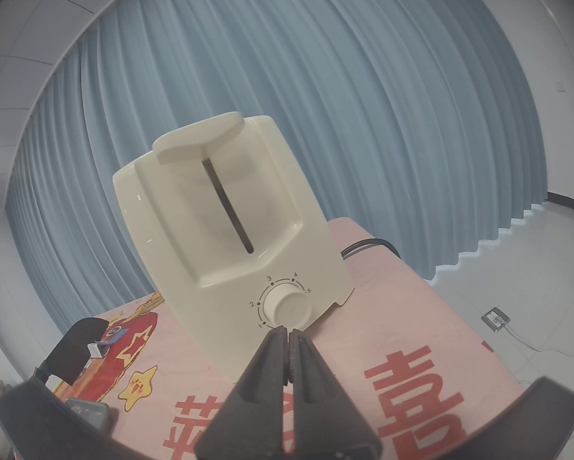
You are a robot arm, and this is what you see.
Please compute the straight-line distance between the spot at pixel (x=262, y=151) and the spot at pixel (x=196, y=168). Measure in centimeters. Approximately 4.7 centimeters.
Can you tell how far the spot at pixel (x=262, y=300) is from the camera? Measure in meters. Estimated at 0.113 meters.
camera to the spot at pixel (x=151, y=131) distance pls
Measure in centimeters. About 65.6 centimeters from the camera.
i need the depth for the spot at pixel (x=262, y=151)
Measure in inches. 4.9 inches.
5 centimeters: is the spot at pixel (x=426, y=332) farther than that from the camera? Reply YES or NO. YES
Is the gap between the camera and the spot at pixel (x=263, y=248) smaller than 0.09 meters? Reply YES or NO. NO
